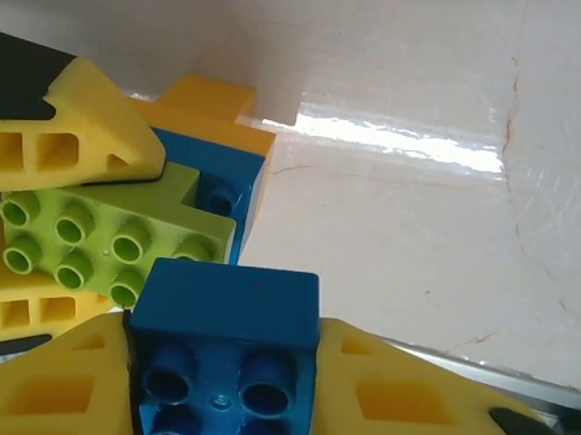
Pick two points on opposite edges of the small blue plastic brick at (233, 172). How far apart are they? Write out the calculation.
Actual size ≈ 2.3 cm
Endpoints: (197, 194), (262, 156)
Size in pixels = √((262 - 197)² + (194 - 156)²) = 75 px
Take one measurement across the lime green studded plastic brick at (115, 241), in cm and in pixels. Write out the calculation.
Actual size ≈ 6.4 cm
Endpoints: (5, 262), (231, 219)
Size in pixels = √((231 - 5)² + (262 - 219)²) = 230 px
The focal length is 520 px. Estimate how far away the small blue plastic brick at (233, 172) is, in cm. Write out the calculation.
Depth = focal length × actual size / size in pixels = 520 × 2.3 / 75 = 15.9 cm
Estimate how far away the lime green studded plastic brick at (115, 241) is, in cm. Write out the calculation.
Depth = focal length × actual size / size in pixels = 520 × 6.4 / 230 = 14.5 cm
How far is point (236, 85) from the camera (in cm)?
21.7
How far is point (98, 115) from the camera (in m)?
0.130
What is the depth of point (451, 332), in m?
0.243
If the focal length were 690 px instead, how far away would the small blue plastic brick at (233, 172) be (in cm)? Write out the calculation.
Depth = focal length × actual size / size in pixels = 690 × 2.3 / 75 = 21.2 cm
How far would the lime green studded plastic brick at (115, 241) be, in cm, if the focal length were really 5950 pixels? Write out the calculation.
Depth = focal length × actual size / size in pixels = 5950 × 6.4 / 230 = 165.6 cm
